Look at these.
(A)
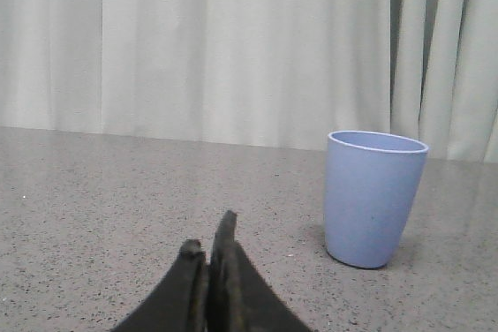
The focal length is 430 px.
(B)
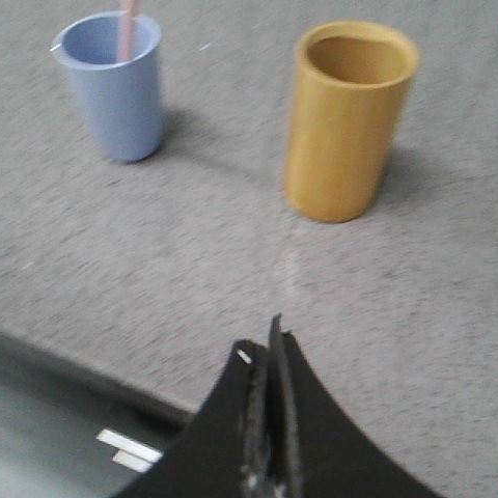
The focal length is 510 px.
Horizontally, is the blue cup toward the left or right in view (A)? Right
